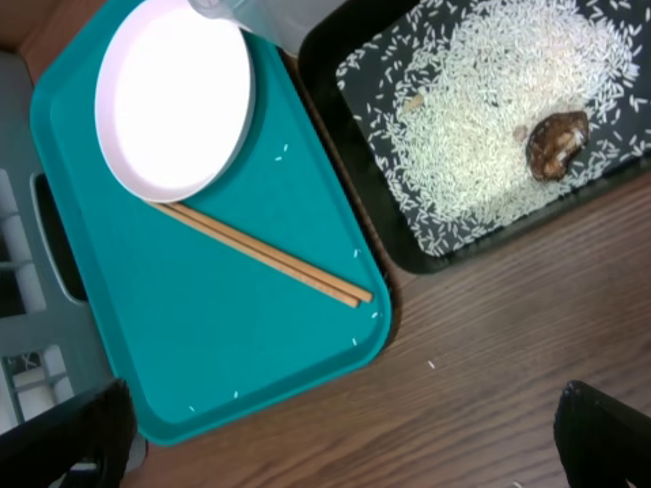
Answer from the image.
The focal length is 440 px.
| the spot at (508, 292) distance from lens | 28.6 cm |
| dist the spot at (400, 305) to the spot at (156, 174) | 25.8 cm |
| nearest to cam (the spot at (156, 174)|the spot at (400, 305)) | the spot at (400, 305) |
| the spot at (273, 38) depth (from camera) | 31.9 cm |
